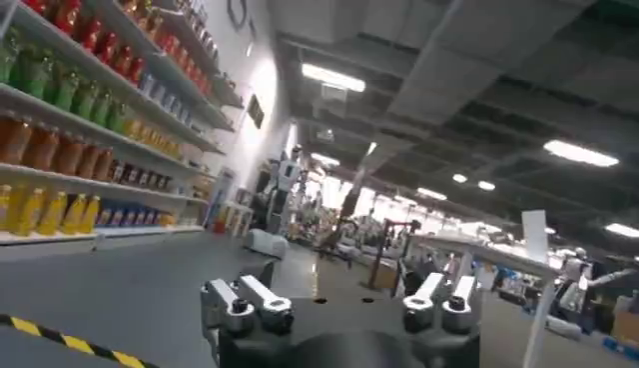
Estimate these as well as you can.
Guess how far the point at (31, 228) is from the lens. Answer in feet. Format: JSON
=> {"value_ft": 5.7}
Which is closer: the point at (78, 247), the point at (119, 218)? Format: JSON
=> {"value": "point at (78, 247)"}
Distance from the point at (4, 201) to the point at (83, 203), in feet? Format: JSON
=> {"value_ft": 1.7}
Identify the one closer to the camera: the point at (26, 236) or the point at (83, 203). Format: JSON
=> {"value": "point at (26, 236)"}
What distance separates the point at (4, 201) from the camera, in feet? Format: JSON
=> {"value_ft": 5.1}
